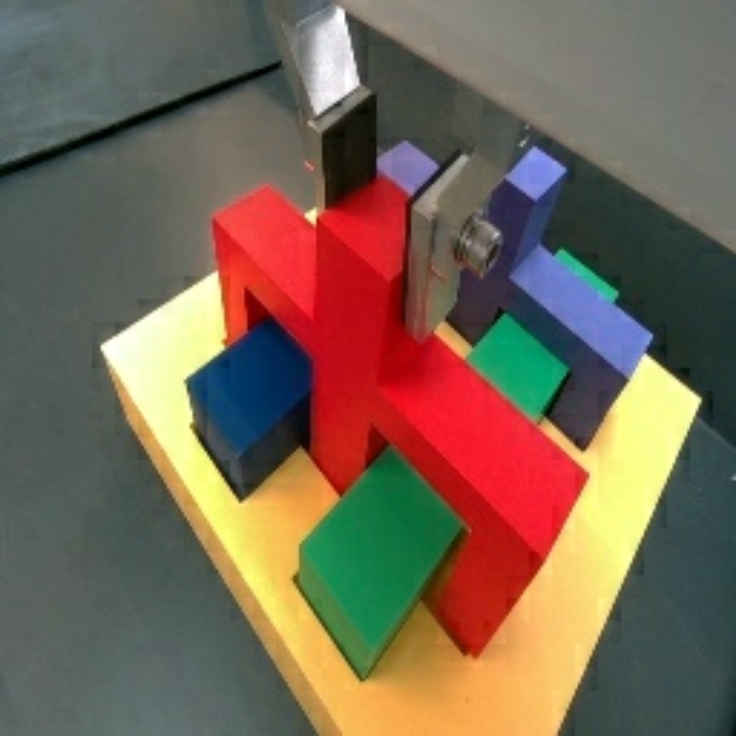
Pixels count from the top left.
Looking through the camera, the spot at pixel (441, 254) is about 4.5 in away.
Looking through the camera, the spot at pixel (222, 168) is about 15.6 in away.
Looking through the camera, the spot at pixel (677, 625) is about 9.5 in away.
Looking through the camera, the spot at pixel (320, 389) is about 6.8 in away.
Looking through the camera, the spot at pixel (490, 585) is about 5.6 in away.
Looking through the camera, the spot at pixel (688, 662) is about 9.1 in away.
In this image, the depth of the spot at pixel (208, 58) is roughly 17.7 in.
